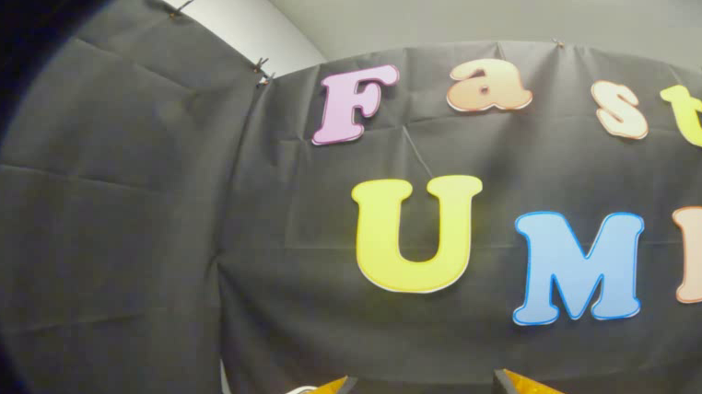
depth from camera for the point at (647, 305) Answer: 39.4 centimetres.
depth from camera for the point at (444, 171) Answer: 73.5 centimetres.
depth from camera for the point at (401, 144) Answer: 81.6 centimetres.
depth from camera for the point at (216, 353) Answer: 77.9 centimetres.
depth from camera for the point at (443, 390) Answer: 49.0 centimetres.
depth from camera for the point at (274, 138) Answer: 104.7 centimetres.
